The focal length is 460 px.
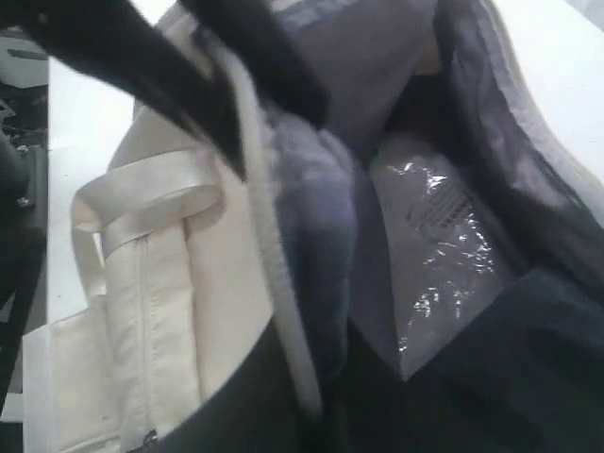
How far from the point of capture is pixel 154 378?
0.29 meters

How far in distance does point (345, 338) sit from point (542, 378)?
0.17 m

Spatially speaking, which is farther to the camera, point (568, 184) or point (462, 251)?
point (462, 251)

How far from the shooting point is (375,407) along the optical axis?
6.9 cm

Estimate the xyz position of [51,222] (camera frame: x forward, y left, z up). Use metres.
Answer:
(0.460, 0.245, -0.015)

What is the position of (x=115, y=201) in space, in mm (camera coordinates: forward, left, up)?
(350, 139, 4)

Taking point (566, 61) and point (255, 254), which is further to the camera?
point (566, 61)

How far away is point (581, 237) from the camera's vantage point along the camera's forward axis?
23.8 centimetres

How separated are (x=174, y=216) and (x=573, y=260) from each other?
26.0 centimetres

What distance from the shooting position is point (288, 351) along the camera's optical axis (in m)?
0.09

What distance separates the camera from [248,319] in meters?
0.30

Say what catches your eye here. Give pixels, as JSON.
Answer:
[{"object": "clear plastic-wrapped packet", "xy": [428, 264]}]

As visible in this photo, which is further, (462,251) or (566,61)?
(566,61)

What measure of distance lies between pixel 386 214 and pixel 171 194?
0.17 meters

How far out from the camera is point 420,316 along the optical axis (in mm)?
326

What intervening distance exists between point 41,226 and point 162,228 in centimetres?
17.8

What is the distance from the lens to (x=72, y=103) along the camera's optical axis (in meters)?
0.57

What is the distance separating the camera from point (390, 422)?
0.212 feet
